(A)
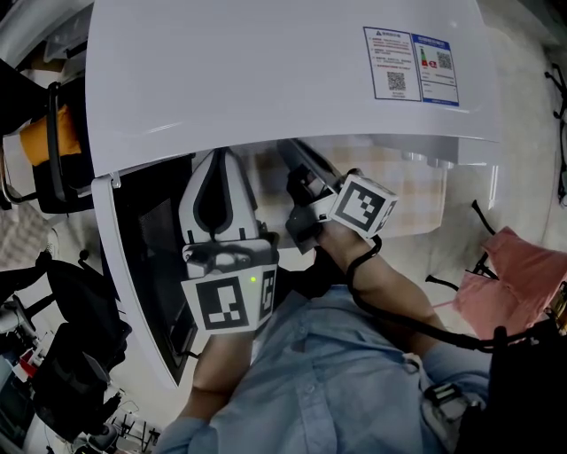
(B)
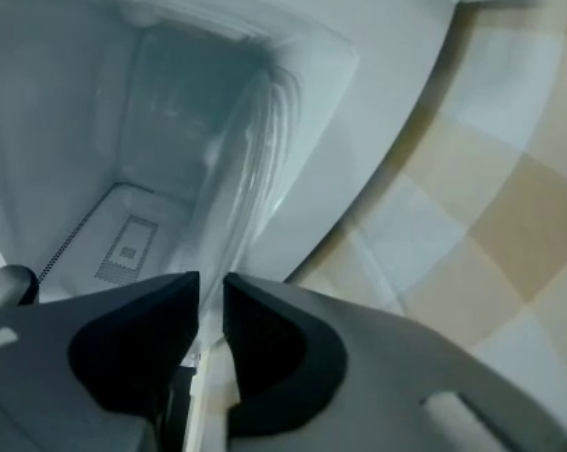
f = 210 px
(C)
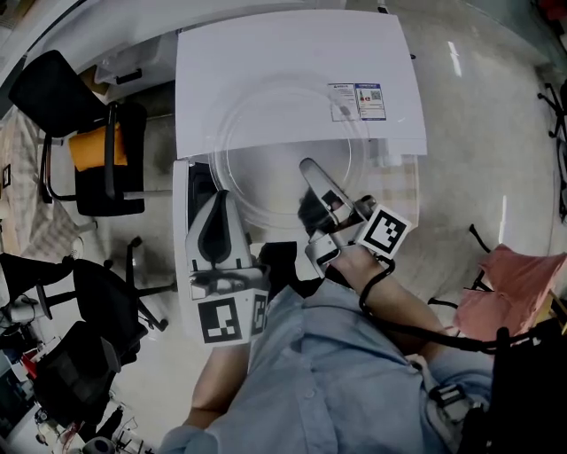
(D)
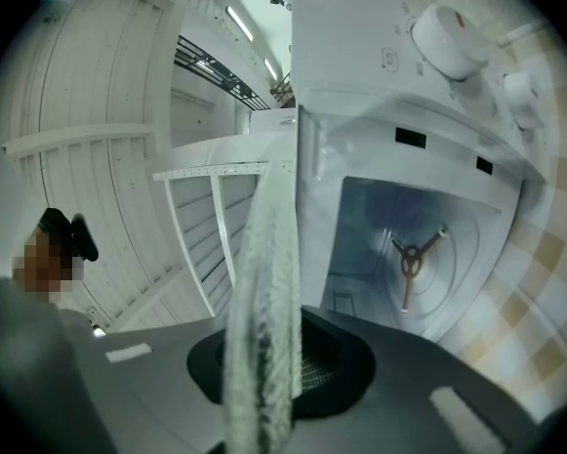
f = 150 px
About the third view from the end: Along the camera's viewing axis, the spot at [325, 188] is 0.084m out.
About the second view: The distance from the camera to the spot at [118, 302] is 0.060m.
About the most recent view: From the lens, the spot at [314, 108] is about 0.074m away.
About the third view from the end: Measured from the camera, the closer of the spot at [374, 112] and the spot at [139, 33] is the spot at [374, 112].
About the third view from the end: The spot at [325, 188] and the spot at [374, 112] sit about 0.033m from each other.
